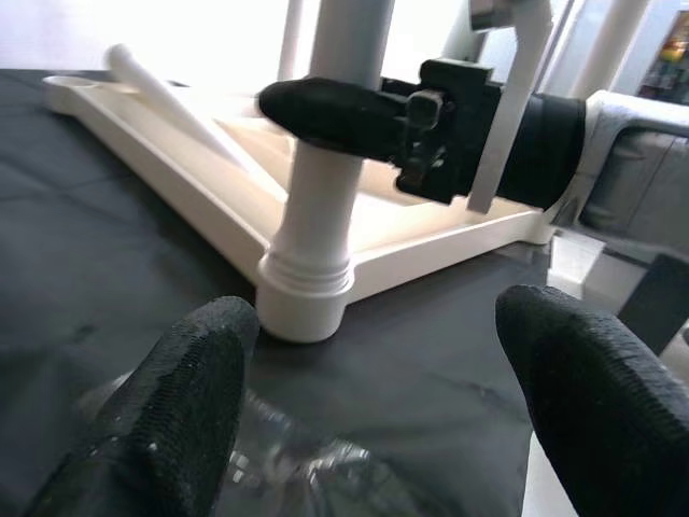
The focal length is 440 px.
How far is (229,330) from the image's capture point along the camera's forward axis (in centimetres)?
8.3

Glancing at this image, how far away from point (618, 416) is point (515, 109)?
0.14 metres

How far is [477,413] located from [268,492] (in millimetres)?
123

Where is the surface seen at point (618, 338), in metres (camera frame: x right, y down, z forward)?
(0.042, 0.012, 0.069)

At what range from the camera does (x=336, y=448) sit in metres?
0.20

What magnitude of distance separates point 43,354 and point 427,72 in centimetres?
21.7

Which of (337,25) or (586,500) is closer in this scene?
(586,500)

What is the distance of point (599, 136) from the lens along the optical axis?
0.17 metres

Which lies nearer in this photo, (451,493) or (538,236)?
(451,493)

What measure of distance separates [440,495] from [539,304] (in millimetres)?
138

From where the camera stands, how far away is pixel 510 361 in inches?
3.81

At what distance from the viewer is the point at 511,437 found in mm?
229

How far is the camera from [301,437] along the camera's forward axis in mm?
198

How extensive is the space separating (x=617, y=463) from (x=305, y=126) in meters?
0.17

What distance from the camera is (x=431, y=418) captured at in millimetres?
229

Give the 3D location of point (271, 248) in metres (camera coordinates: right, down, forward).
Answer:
(-0.043, -0.006, 0.247)

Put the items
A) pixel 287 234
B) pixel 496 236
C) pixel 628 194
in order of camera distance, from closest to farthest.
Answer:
1. pixel 628 194
2. pixel 287 234
3. pixel 496 236

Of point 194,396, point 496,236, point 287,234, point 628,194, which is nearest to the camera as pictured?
point 194,396

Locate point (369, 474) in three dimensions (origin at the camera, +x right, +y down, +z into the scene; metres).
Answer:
(0.009, 0.092, 0.190)

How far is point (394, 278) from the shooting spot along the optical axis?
1.082 ft

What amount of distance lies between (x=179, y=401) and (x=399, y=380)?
0.20 m

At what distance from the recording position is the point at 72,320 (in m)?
0.23
